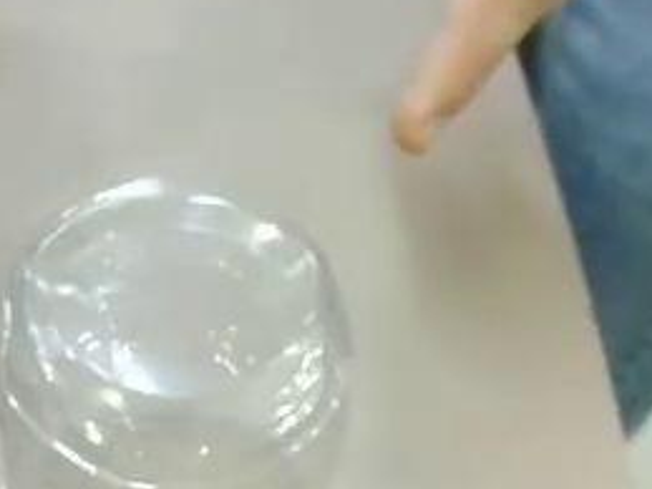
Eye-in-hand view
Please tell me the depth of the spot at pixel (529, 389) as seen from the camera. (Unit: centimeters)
It's 27.2 centimeters away.
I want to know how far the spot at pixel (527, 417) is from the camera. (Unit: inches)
It's about 10.5 inches away.
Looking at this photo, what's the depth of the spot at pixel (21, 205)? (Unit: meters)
0.283 meters from the camera.
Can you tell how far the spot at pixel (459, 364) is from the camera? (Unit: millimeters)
273 millimeters.
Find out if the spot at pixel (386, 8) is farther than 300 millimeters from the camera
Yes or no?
Yes
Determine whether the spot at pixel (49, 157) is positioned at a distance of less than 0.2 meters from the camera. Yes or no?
No
